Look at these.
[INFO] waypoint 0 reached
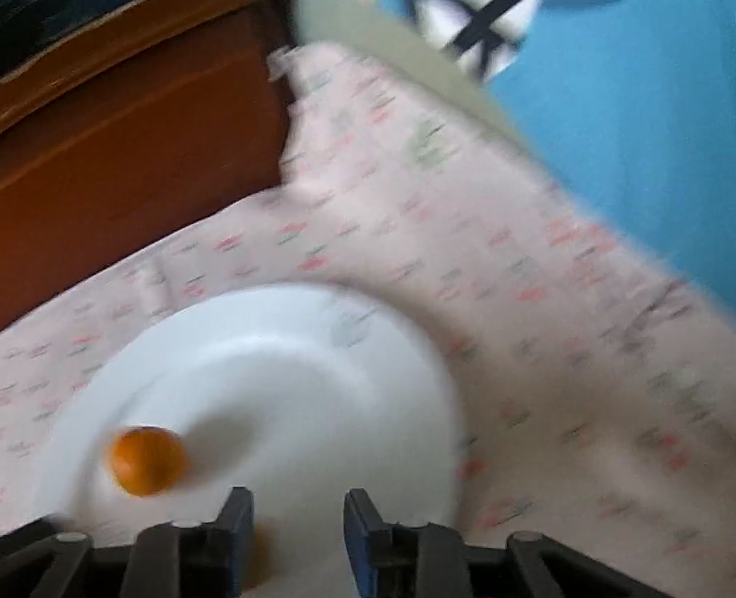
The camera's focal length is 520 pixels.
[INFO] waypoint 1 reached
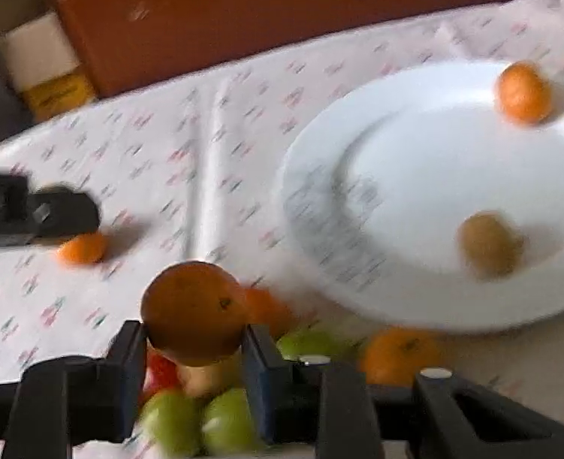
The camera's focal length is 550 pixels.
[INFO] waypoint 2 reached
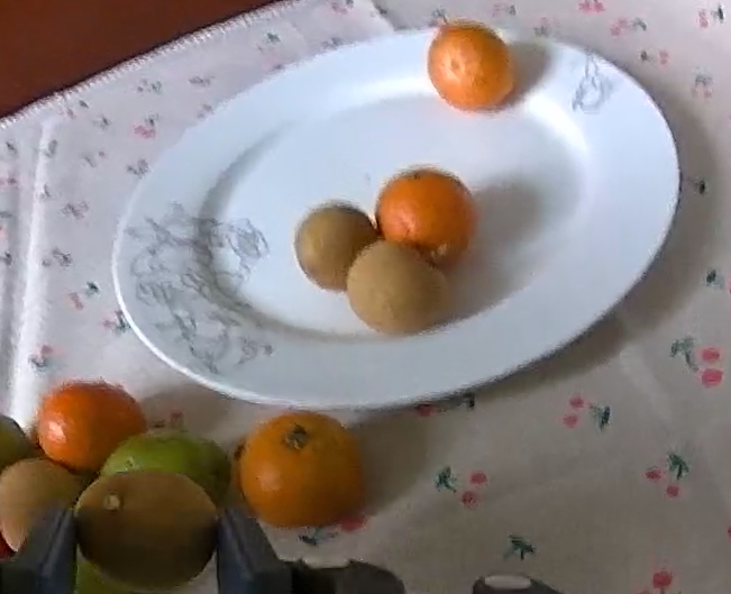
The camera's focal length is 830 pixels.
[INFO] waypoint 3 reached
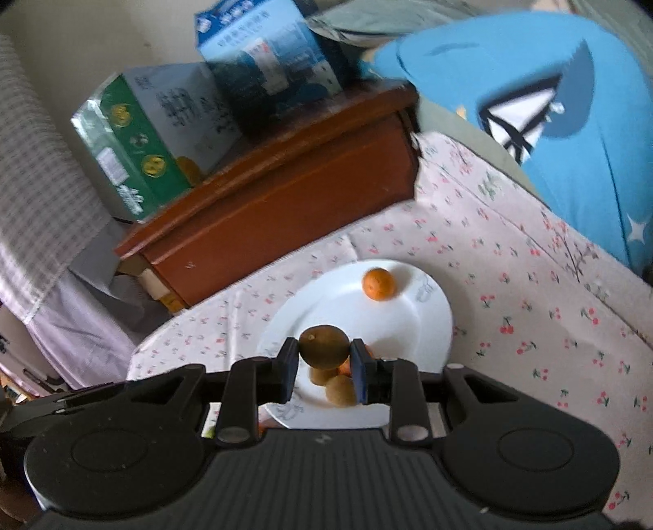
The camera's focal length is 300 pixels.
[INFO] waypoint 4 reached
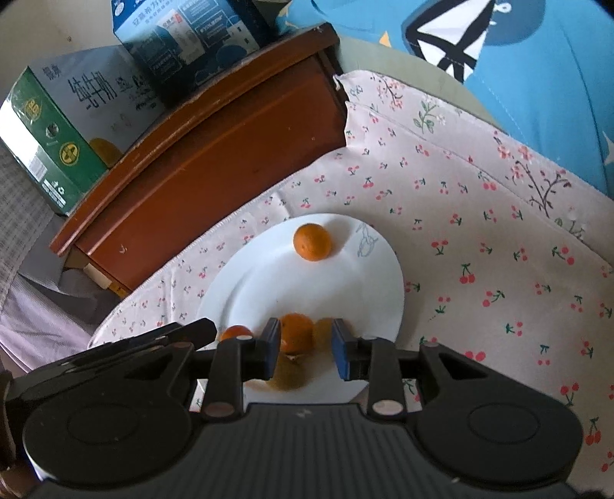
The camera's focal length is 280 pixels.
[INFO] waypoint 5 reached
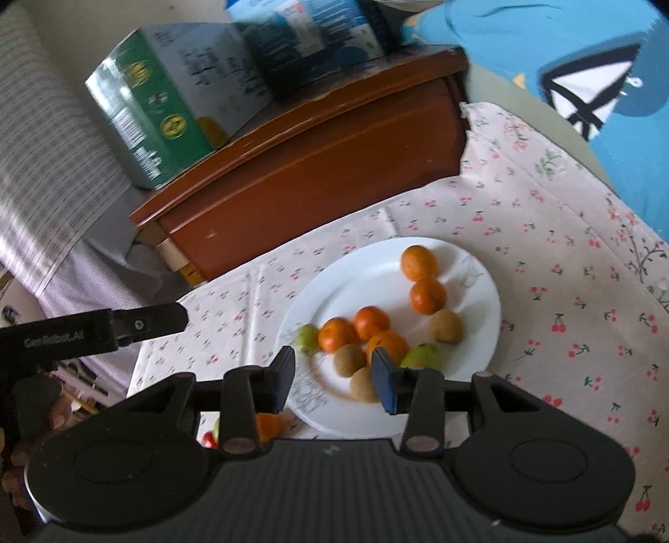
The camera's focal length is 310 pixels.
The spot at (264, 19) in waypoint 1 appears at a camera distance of 428 mm.
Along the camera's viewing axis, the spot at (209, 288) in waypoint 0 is 316 mm out.
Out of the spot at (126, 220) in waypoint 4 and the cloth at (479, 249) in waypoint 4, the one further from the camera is the spot at (126, 220) in waypoint 4.
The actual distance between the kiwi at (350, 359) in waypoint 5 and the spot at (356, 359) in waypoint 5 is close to 4 mm.
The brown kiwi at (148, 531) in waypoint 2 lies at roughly 131 mm from the camera.
